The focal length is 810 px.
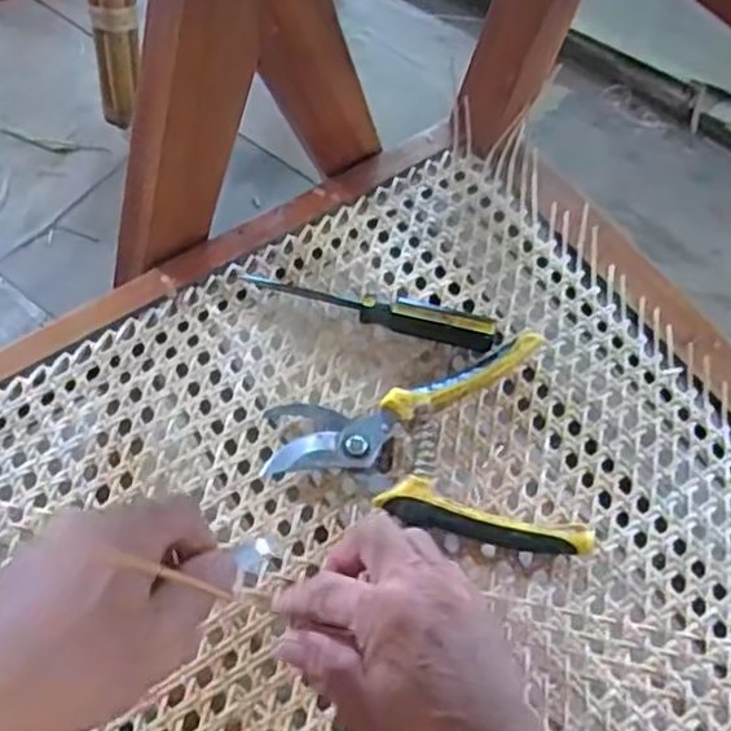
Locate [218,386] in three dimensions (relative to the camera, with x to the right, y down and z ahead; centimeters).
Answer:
(-9.2, 1.3, 50.2)

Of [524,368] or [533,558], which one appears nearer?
[533,558]

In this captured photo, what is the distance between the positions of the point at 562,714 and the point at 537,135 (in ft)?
3.15

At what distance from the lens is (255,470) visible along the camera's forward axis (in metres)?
0.48

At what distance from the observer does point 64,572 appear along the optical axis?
11.68 inches

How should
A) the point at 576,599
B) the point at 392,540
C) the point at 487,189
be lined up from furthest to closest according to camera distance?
the point at 487,189 > the point at 576,599 > the point at 392,540

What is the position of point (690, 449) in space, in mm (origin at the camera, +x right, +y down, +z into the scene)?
(197, 51, 499)

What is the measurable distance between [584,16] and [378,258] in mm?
897

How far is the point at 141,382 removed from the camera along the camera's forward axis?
499 mm

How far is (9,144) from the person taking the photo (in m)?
1.14

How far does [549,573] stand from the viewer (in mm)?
456

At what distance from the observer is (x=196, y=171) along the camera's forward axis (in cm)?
49.4

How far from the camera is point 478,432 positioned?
496 mm

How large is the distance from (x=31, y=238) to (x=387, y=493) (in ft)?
2.65

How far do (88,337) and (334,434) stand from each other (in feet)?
0.56

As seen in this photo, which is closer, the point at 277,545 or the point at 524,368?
the point at 277,545

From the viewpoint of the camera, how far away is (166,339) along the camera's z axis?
0.51 meters

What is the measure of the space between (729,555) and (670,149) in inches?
34.17

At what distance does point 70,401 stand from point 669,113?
1078 mm

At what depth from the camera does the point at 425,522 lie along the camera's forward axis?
1.485ft

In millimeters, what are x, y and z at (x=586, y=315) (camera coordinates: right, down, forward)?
(146, -33, 540)

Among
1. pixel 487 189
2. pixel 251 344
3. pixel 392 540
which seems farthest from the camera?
pixel 487 189

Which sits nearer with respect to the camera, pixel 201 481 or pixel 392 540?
pixel 392 540
